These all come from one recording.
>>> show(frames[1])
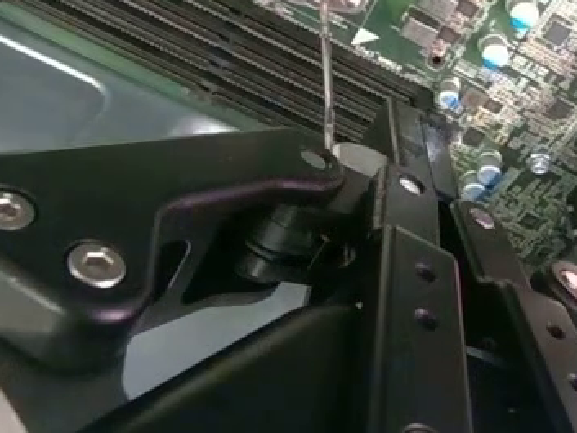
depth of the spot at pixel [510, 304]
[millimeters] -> 98
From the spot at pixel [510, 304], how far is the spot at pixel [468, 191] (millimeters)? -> 127
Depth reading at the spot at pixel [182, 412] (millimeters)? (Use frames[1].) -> 68
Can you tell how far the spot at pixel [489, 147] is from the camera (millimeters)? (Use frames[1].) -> 216
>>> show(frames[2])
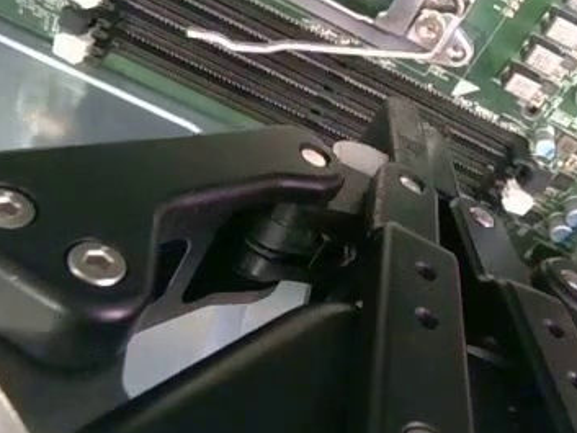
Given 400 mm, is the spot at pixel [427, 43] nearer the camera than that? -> yes
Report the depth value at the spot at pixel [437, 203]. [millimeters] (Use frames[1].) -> 124
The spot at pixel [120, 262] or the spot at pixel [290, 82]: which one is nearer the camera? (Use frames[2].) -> spot at pixel [120, 262]
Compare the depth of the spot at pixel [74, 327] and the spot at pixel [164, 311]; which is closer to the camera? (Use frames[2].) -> spot at pixel [74, 327]
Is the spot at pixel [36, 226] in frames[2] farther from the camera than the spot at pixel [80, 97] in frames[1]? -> no
